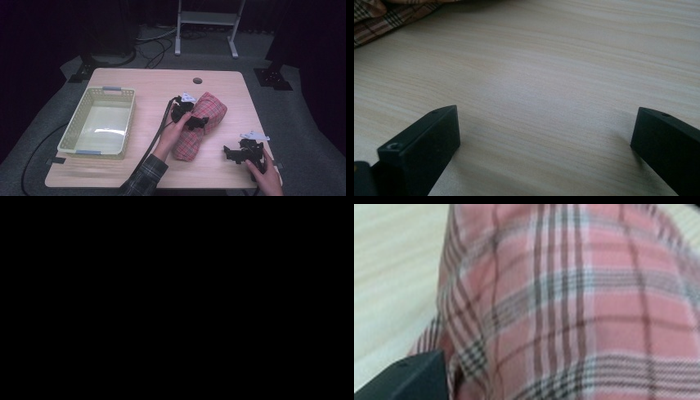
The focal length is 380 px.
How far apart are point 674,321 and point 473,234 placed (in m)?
0.073

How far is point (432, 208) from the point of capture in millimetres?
305

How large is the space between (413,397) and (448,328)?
0.135ft

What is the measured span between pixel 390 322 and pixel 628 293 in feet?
0.544

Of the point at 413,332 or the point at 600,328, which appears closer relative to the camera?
the point at 600,328

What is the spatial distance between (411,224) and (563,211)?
190 millimetres

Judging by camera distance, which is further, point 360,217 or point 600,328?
point 360,217

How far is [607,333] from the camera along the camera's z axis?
0.294ft

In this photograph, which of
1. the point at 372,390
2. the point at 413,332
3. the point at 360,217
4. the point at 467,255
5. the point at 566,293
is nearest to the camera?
the point at 372,390

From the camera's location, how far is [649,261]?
11.0cm

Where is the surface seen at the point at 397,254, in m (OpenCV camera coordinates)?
(-0.083, -0.030, 0.267)

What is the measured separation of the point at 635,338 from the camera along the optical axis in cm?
8.8

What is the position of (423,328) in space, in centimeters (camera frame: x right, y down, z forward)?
(-5.8, 1.6, 22.8)

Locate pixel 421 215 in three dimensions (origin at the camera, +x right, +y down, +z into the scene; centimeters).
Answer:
(-7.4, -6.2, 29.8)

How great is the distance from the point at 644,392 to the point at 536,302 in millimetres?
40

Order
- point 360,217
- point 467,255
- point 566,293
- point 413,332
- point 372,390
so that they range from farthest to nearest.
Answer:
point 360,217, point 413,332, point 467,255, point 566,293, point 372,390

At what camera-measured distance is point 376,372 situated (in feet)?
0.673

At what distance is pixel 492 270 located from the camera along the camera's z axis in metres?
0.124

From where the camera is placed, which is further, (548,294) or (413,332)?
(413,332)

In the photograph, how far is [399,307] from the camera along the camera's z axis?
0.236 m

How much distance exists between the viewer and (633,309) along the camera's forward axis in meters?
0.095

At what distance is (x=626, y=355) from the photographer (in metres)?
0.085

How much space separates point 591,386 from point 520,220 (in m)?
0.067
